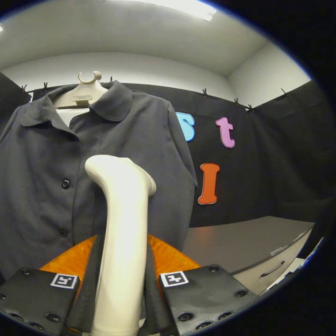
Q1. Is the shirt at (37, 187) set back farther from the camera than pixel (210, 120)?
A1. no

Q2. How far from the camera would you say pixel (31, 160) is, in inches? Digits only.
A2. 7.9

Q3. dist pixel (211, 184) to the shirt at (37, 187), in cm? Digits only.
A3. 104.2

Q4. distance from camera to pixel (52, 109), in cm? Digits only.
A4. 22.9

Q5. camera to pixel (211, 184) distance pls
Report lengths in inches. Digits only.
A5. 42.5

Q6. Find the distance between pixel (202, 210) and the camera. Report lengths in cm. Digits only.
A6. 104.0

